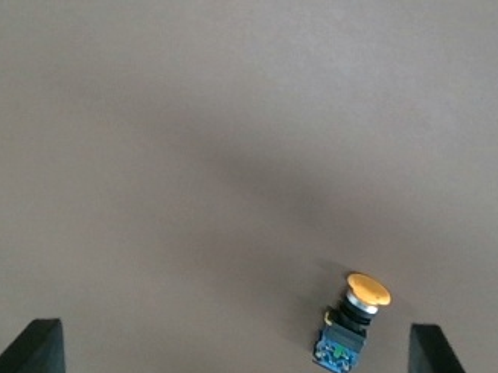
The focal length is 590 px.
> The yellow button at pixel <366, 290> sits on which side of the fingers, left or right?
right
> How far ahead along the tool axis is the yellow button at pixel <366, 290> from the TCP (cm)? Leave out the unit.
31.1
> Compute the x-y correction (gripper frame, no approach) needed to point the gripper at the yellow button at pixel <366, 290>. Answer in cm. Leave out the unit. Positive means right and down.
(8.4, 11.4)
